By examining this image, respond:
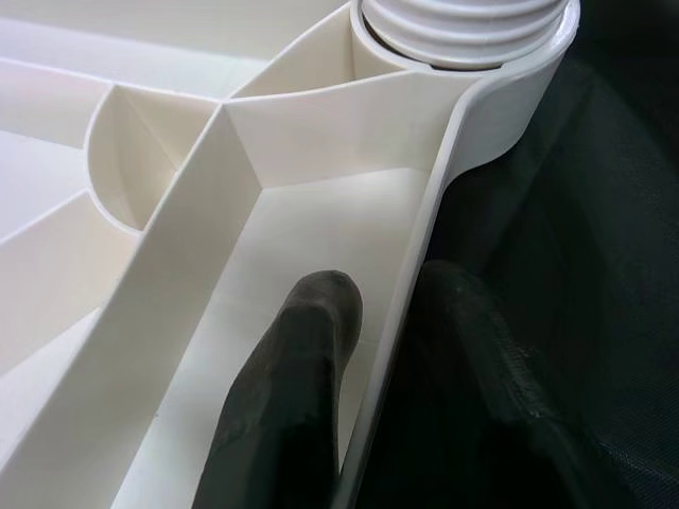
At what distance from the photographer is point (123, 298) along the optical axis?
9.1 centimetres

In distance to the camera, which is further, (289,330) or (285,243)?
(285,243)

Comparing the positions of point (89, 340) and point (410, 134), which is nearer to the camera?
point (89, 340)

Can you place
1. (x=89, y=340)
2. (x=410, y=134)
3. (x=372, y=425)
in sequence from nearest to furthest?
(x=372, y=425)
(x=89, y=340)
(x=410, y=134)

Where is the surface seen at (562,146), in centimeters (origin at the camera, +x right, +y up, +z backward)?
(6.7, 3.2, -12.9)

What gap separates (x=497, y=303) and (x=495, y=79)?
2.16 inches

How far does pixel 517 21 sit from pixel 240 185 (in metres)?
0.09

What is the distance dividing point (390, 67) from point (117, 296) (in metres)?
0.08

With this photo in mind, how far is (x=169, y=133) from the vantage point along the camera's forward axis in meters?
0.13

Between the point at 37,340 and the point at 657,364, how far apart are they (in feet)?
0.52

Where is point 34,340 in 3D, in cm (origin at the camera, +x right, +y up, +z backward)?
(-8.8, -2.5, -12.2)

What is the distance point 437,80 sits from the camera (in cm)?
10.0

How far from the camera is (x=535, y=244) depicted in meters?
0.12

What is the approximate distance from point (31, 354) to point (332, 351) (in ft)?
0.35

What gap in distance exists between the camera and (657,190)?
0.12 m

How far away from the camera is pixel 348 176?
0.456ft

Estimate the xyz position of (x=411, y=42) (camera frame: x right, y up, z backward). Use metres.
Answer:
(0.017, 0.050, -0.102)

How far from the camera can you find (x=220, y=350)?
0.12m

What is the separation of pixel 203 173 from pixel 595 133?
11.5 cm

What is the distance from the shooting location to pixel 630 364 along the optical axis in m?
0.10

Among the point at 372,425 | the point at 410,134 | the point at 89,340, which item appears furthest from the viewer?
the point at 410,134

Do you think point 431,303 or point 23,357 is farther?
point 23,357

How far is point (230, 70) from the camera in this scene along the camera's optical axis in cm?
17.0
